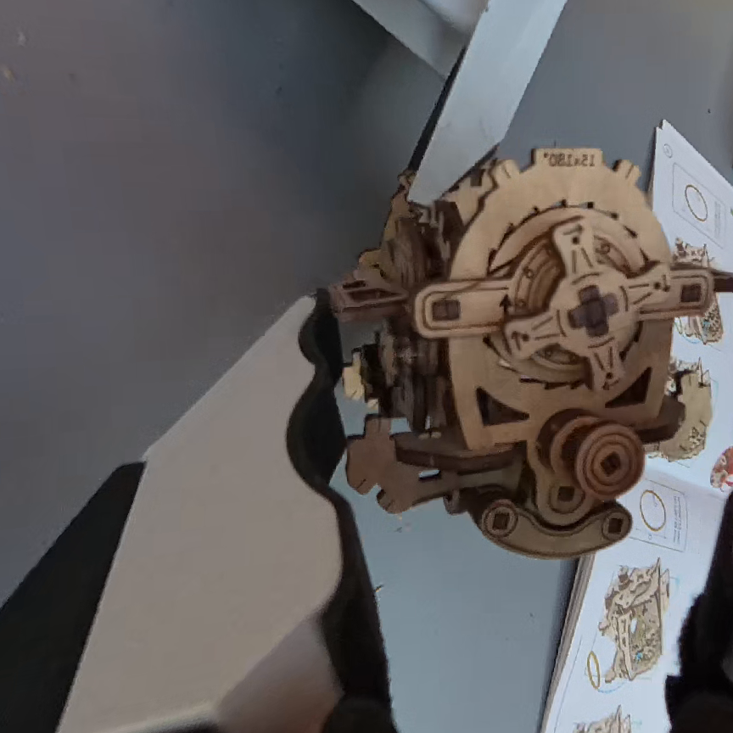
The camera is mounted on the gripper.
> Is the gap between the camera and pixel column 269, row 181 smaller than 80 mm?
No
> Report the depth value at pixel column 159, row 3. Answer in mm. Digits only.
183
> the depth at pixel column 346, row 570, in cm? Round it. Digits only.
8
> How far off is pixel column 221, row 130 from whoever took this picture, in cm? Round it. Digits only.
19
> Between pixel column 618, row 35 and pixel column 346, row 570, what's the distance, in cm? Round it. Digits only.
28
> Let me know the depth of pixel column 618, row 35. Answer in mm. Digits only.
270
